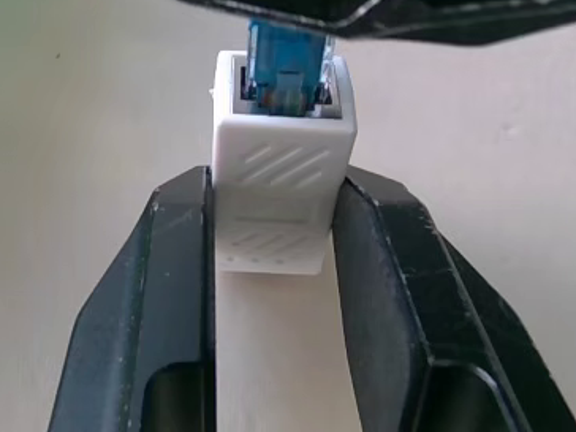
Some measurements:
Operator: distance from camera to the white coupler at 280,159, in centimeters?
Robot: About 8.7 centimeters.
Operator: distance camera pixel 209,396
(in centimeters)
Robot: Around 6.4 centimeters.
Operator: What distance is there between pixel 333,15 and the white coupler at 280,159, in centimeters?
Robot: About 2.9 centimeters.
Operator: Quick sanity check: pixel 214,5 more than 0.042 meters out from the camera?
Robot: yes
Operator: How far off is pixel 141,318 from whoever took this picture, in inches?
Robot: Depth: 2.6 inches.
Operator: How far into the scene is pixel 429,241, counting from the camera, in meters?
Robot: It's roughly 0.076 meters from the lens.
